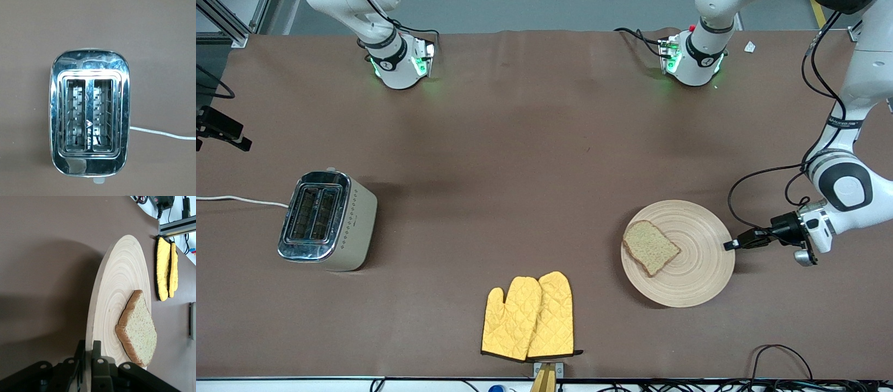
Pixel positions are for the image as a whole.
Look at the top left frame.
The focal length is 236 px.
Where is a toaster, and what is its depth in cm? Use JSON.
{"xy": [91, 114], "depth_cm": 45.2}
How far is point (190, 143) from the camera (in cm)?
62.9
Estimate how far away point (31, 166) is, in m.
0.654
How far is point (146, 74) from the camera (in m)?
0.614
